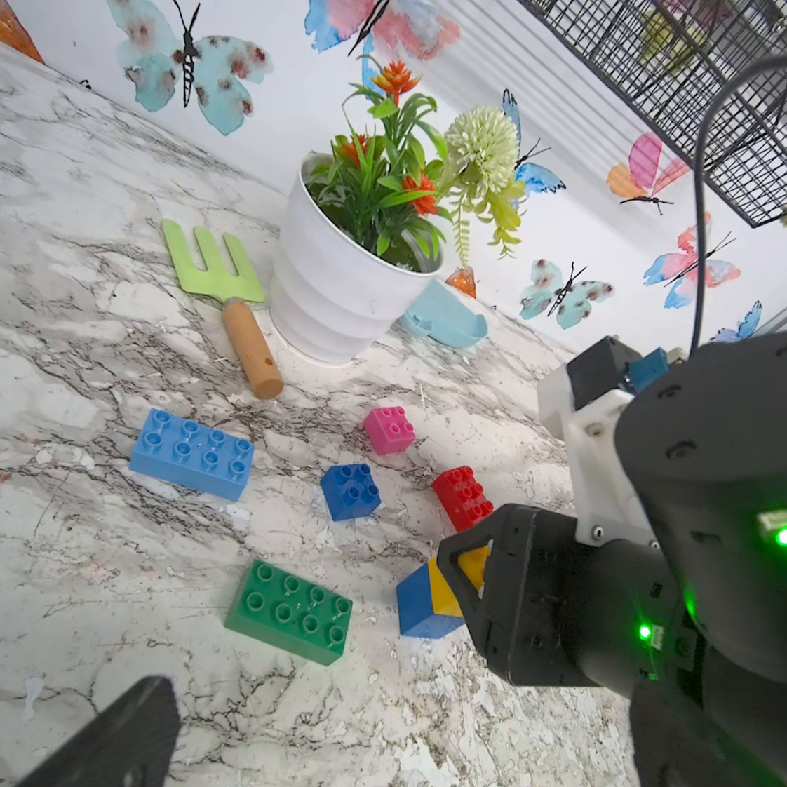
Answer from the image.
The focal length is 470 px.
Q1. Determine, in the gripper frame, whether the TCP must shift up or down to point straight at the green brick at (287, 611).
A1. down

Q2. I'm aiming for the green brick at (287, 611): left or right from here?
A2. left

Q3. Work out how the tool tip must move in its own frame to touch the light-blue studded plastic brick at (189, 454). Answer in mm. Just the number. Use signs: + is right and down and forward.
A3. -121, 47, 176

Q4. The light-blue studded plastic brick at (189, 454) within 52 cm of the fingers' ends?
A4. yes

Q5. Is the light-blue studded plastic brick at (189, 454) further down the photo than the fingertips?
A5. no

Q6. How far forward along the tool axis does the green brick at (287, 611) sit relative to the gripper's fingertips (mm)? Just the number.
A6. 123

